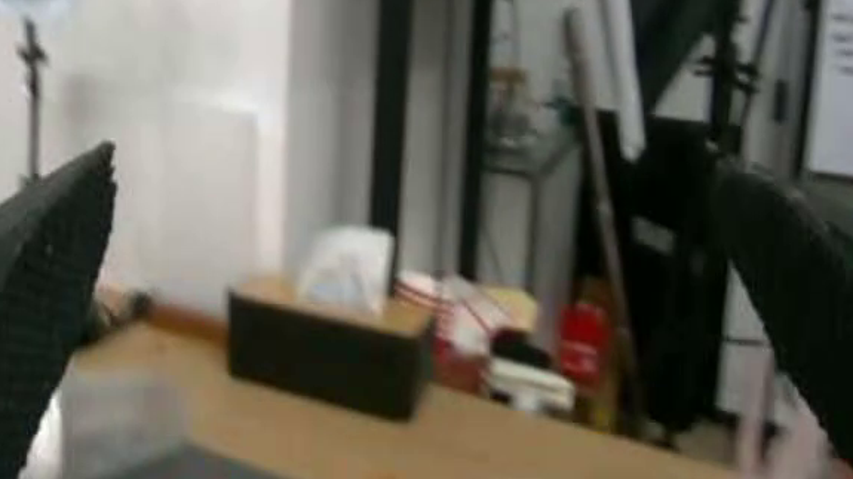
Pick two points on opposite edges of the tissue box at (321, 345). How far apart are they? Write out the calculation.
Actual size ≈ 23.8 cm
Edge pixels: (228, 329), (430, 365)
Size in the image = √((430 − 228)² + (365 − 329)²) = 205 px
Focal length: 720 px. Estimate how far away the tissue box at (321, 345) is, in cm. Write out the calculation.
Depth = focal length × actual size ÷ size in the image = 720 × 23.8 ÷ 205 = 83.6 cm
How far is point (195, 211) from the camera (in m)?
0.957
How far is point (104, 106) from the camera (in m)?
1.059
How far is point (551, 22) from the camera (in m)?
2.794
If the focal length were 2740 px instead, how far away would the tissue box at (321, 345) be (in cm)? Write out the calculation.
Depth = focal length × actual size ÷ size in the image = 2740 × 23.8 ÷ 205 = 318.1 cm
